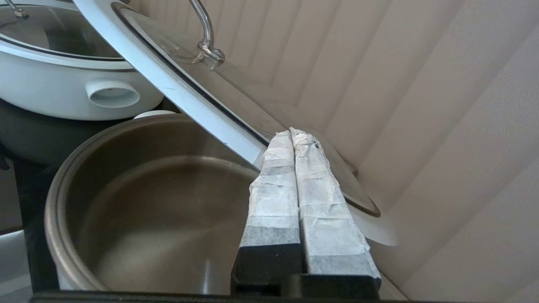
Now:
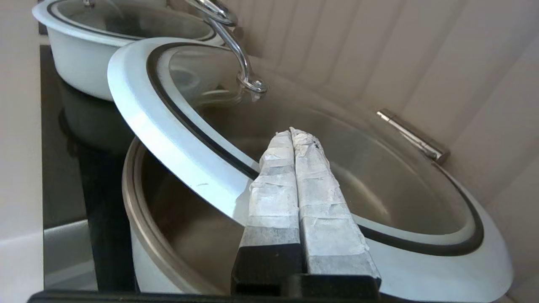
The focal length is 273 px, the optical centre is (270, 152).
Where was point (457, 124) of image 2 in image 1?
[364, 146]
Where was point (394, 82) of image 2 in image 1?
[319, 106]
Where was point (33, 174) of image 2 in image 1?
out of view
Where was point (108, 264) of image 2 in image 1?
[37, 278]
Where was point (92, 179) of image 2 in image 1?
[25, 195]
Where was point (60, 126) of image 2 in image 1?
out of view
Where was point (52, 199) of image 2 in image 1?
out of view
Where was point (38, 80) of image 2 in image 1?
out of view
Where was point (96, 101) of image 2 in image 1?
[35, 112]
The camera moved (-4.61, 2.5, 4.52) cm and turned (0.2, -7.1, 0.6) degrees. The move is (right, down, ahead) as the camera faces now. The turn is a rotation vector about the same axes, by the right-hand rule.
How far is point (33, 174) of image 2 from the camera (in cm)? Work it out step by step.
In image 1: out of view, so can't triangulate
Depth ≈ 32.2 cm
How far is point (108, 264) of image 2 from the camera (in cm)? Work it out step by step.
In image 1: (37, 278)
Lens distortion: small
Without the rotation = (37, 278) rotated by (-0.2, 7.1, -0.6) degrees = (91, 270)
Disparity in x = 91 - 108 = -17 px
Pixels from centre = 91 - 270 = -179 px
Depth = (focal length * move right - pixels from centre * move ahead) / disparity = (273 * (-4.61) - (-179) * 4.52) / (-17) = (-1258.53 - (-809.08)) / (-17) = -449.45 / (-17) = 26.4 cm
